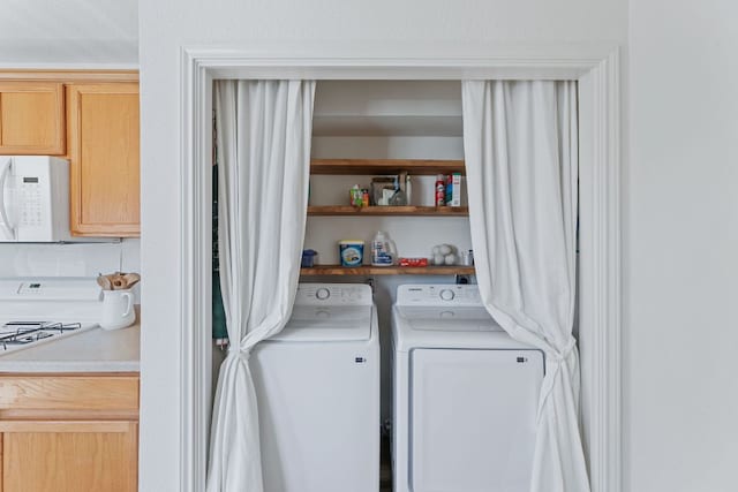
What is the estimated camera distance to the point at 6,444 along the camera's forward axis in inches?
65.1

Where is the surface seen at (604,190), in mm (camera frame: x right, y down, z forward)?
(842, -198, 1417)

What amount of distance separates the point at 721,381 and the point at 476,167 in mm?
986

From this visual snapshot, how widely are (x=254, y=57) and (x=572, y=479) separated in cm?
192

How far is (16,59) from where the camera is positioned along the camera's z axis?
2.27 meters

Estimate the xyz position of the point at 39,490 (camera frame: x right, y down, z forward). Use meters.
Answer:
(-1.39, 1.03, 1.68)

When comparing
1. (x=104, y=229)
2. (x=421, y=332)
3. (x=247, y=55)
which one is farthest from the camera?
(x=104, y=229)

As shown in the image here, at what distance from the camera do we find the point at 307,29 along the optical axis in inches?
54.9

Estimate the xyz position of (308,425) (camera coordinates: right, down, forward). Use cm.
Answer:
(-24, 72, 159)

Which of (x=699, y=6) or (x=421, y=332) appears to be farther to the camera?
(x=421, y=332)

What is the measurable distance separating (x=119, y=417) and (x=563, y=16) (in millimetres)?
2336

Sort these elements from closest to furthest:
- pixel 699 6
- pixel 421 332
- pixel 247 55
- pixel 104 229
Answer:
pixel 699 6 → pixel 247 55 → pixel 421 332 → pixel 104 229

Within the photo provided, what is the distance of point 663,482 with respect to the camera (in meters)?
1.25

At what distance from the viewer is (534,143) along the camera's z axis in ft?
5.15

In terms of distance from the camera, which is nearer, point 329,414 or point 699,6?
point 699,6

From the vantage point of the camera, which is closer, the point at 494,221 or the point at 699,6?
the point at 699,6

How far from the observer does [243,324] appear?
156 cm

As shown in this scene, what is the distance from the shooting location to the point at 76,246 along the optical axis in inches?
96.2

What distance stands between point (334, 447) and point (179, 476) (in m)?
0.57

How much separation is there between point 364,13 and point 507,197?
857 mm

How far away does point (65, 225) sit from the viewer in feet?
7.27

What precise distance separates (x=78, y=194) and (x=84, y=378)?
43.4 inches

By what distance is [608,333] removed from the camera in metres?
1.41
